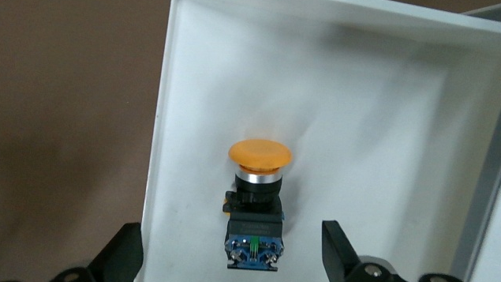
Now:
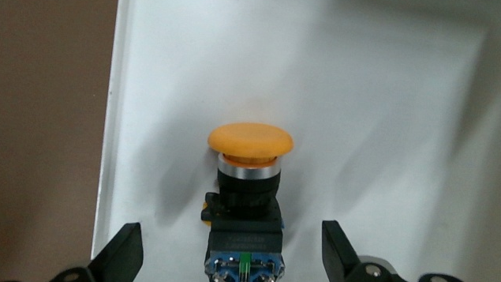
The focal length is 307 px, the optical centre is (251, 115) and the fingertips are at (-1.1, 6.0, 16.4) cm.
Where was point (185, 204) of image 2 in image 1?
[210, 198]
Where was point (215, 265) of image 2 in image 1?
[232, 244]
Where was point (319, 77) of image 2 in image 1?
[315, 105]
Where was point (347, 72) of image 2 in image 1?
[337, 100]
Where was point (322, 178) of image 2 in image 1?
[316, 182]
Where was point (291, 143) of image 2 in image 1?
[290, 157]
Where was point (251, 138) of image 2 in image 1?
[260, 152]
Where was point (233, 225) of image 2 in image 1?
[246, 216]
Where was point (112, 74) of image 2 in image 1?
[158, 103]
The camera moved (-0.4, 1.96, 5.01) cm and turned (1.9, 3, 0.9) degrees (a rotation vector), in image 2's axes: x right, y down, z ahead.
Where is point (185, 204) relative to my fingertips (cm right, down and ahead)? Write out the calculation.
Same point in image 1: (210, 198)
Lens distortion: small
With the camera's turn undone = (210, 198) rotated by (-1.9, -3, -0.9) degrees = (194, 211)
Disparity in x = 194 - 185 = 9 px, too small to triangulate
Depth ~ 17.2 cm
Right of the camera = (x - centre x) * depth / focal length = (185 - 251) * 17.2 / 307 = -3.7 cm
Down from the camera = (y - centre y) * depth / focal length = (204 - 115) * 17.2 / 307 = 5.0 cm
Offset = (right, down, depth) - fingertips = (-3.7, 5.0, 17.2) - (-1.1, 6.0, 16.4) = (-2.6, -1.0, 0.8) cm
Between the fingers? maybe
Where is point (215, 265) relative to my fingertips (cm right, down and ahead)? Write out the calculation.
Same point in image 1: (232, 244)
Lens distortion: small
With the camera's turn undone = (232, 244) rotated by (-1.9, -3, -0.9) degrees = (218, 257)
Disparity in y = 257 - 265 = -8 px, too small to triangulate
Depth ~ 14.7 cm
Right of the camera = (x - centre x) * depth / focal length = (215 - 251) * 14.7 / 307 = -1.7 cm
Down from the camera = (y - centre y) * depth / focal length = (265 - 115) * 14.7 / 307 = 7.2 cm
Offset = (right, down, depth) - fingertips = (-1.7, 7.2, 14.7) - (-1.1, 6.0, 16.4) = (-0.6, 1.2, -1.7) cm
Between the fingers? maybe
